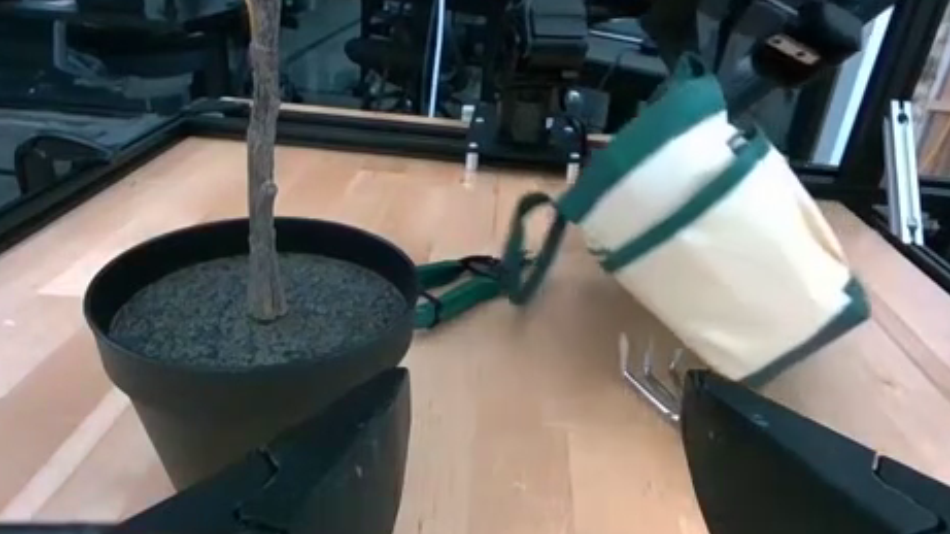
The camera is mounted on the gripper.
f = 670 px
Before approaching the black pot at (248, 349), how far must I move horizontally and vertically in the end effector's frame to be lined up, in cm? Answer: Move the gripper 10 cm left and 5 cm down.
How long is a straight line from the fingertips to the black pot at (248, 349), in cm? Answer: 17 cm.
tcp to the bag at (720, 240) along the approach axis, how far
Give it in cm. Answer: The bag at (720, 240) is 20 cm ahead.
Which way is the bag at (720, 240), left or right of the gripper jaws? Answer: Hmm, right.
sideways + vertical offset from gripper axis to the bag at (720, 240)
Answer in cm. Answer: Aligning the claw with the bag at (720, 240) in the tool frame takes 10 cm right and 3 cm down.
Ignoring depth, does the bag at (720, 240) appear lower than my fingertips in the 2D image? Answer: No.
